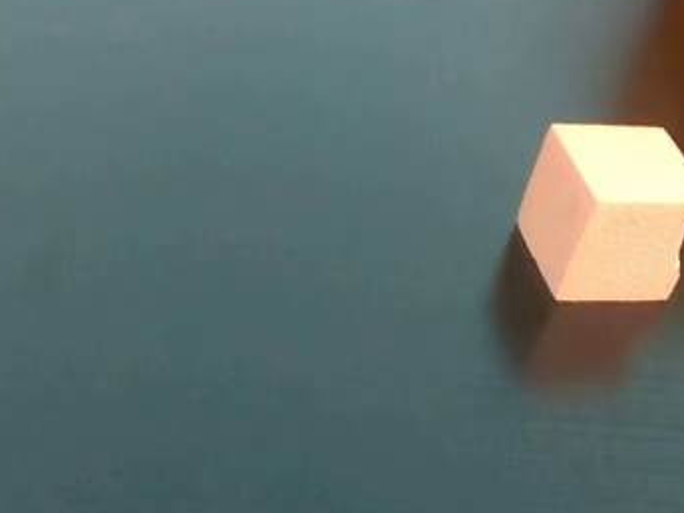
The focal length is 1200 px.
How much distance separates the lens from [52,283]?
31.0 centimetres

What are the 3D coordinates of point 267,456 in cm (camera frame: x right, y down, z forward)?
(-1.7, 4.7, 28.0)

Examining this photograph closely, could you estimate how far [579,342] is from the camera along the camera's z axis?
33.5 centimetres

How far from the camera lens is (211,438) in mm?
280

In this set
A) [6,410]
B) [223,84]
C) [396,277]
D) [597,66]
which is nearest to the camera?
[6,410]

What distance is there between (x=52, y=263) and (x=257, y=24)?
15.5 centimetres

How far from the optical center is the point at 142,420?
0.919 feet

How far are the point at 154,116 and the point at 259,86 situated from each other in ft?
0.14

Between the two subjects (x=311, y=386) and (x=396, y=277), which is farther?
(x=396, y=277)

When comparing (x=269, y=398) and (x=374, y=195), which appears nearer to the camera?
(x=269, y=398)

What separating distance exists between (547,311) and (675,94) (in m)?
0.15

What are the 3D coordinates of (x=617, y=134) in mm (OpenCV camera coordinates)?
(80, -36, 352)

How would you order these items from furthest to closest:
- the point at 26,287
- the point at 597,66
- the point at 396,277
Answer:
1. the point at 597,66
2. the point at 396,277
3. the point at 26,287

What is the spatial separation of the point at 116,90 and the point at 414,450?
0.541 feet

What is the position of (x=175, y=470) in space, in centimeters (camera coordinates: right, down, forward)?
(-3.8, 4.8, 27.1)

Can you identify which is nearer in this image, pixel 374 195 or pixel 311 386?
pixel 311 386

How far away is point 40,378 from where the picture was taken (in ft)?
0.93

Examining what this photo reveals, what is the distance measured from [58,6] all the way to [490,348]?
0.658 ft

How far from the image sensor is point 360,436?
290 millimetres

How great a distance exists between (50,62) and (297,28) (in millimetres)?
95

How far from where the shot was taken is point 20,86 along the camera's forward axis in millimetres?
376

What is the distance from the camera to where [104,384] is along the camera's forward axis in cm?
28.6

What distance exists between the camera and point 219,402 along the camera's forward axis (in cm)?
28.9
